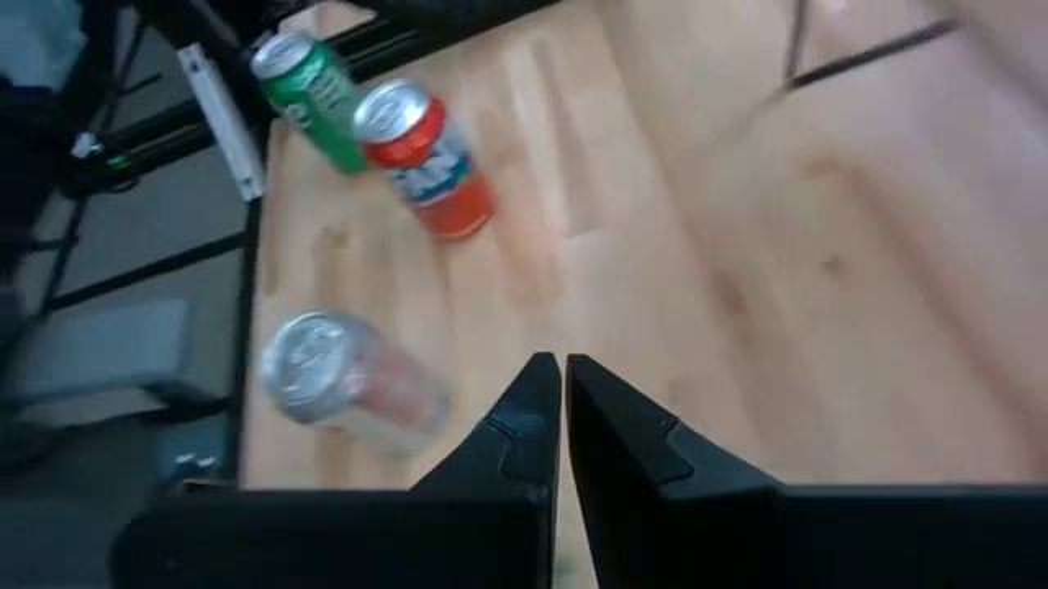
[request] Teleop here, how wide is the tall can near x=413, y=141 so I can set the jaws?
[reply] About 5.7 cm
[request] How far from the camera would you say the tall can near x=413, y=141 is?
[reply] About 34.0 cm
[request] what length is the tall can near x=413, y=141
[reply] About 12.5 cm
